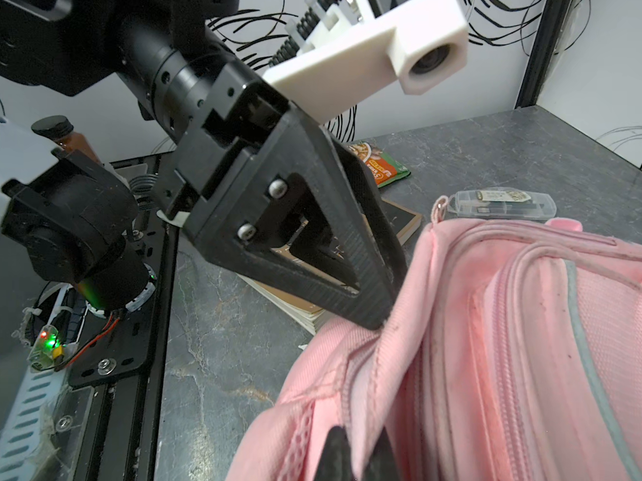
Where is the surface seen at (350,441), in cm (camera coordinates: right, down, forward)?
(0.8, 4.8, 7.9)

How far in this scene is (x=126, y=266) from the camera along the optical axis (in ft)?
1.186

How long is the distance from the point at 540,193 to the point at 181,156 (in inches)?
19.76

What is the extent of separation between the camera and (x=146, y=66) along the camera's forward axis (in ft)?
0.562

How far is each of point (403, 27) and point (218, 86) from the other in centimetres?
7.4

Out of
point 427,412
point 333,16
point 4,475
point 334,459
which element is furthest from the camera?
point 4,475

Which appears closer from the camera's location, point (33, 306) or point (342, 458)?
point (342, 458)

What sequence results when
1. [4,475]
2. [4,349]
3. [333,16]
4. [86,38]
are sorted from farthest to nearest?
[4,349] > [4,475] > [86,38] > [333,16]

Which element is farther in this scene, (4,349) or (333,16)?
(4,349)

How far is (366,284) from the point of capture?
123mm

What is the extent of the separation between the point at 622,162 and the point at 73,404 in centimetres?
78.5

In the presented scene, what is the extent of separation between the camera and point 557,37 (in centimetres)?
61.7

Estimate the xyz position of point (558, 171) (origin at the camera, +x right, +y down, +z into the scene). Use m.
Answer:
(0.382, -0.103, 0.487)

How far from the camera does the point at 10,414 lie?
32.0 centimetres

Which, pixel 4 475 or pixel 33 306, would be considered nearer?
pixel 4 475

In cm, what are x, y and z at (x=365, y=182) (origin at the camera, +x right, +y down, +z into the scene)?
(2.5, -2.8, 17.3)

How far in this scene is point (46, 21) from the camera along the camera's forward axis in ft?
0.517

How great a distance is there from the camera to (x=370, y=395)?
3.45 inches

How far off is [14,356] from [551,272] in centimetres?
49.3

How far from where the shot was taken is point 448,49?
0.137 m

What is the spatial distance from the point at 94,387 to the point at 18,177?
186 millimetres

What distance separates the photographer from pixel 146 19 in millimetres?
176

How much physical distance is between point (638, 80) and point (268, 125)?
68.8cm
